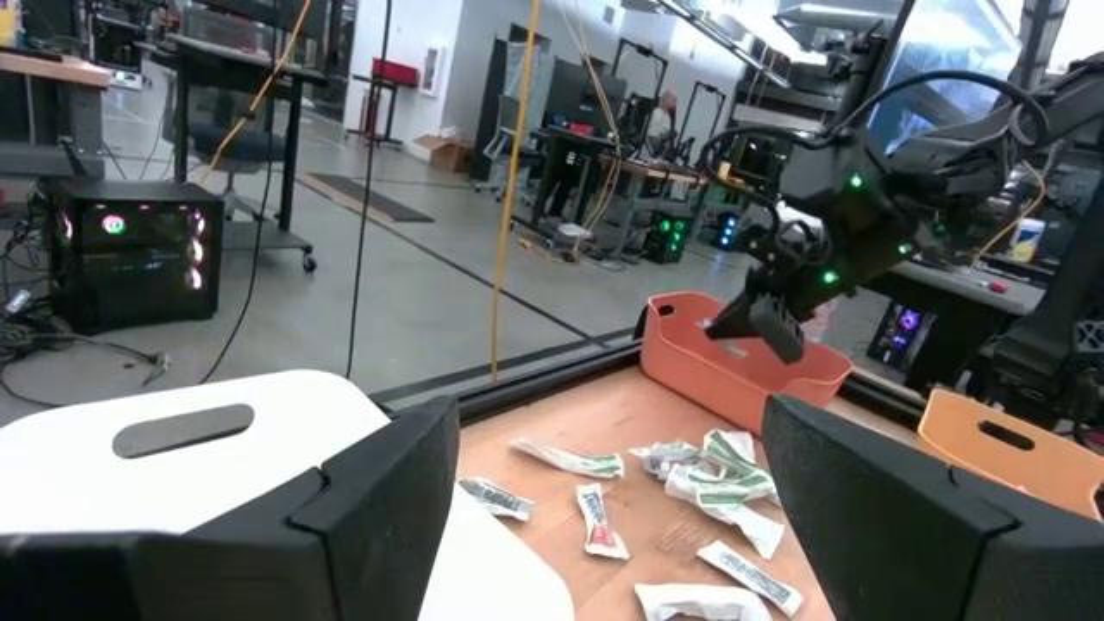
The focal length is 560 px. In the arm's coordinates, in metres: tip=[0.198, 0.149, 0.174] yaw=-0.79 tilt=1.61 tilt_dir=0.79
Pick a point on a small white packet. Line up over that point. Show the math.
Small white packet: at (604, 544)
Going straight down, the gripper lands: below the picture
Gap right in the picture ≈ 0.059 m
Gap up in the picture ≈ 0.180 m
Picture right, in the arm's axes = (cos(yaw), sin(yaw)) = (cos(-0.79), sin(-0.79)) = (0.704, -0.710)
Picture up, in the arm's axes = (-sin(yaw), cos(yaw)) = (0.710, 0.704)
Move = gap right × picture right + gap up × picture up = 0.059 × (0.704, -0.710) + 0.180 × (0.710, 0.704) = (0.169, 0.085) m
Target = tip + move = (0.198, 0.149) + (0.169, 0.085) = (0.367, 0.234) m
Length of the move = √(0.169² + 0.085²) = 0.189 m
Already lined up (within 0.02 m)? 0.189 ≥ 0.02, so no
